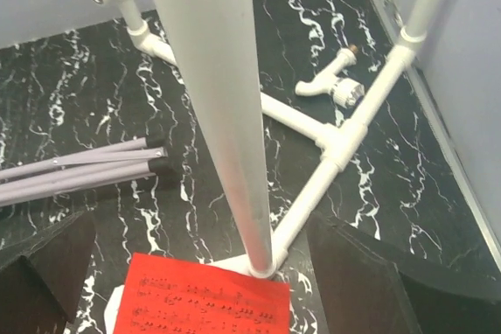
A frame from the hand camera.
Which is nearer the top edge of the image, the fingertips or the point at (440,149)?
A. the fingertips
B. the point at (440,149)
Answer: B
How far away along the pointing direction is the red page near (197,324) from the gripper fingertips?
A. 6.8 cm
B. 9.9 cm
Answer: A
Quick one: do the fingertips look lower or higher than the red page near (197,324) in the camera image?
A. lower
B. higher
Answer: B
